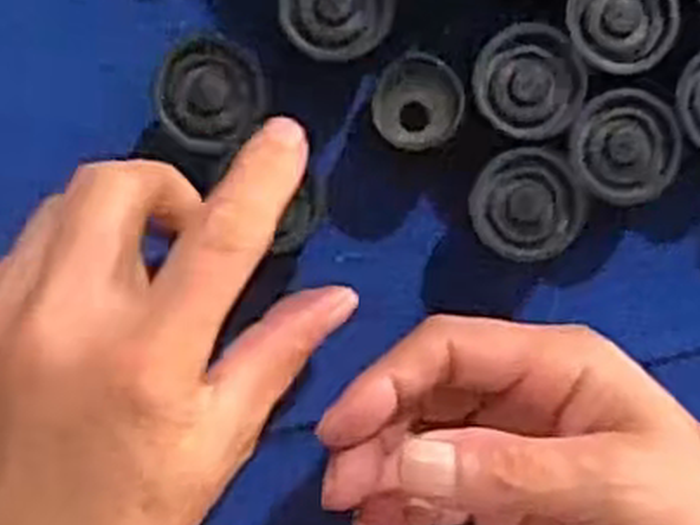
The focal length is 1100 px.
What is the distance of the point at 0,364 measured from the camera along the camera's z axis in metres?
0.30

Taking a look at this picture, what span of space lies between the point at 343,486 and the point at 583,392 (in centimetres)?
7.7

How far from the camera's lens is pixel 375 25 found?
0.36 m

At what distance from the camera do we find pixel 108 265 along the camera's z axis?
30.5 cm

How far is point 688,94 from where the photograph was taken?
34.8 cm

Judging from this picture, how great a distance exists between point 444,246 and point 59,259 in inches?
5.29

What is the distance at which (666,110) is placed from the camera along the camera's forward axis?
0.35m

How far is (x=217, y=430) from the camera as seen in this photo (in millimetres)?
314

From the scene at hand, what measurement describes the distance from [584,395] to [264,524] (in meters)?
0.13

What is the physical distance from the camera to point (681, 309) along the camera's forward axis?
37.8cm

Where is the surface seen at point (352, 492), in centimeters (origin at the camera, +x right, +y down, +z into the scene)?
(0.1, 6.9, 32.5)

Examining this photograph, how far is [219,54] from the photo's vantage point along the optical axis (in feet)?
1.17

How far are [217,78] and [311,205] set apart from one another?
0.05m

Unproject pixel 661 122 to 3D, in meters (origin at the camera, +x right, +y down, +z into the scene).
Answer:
(0.099, -0.044, 0.348)

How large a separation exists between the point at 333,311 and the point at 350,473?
0.05m

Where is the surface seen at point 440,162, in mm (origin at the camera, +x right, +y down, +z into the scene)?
(32, -33, 377)

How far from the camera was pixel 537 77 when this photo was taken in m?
0.35
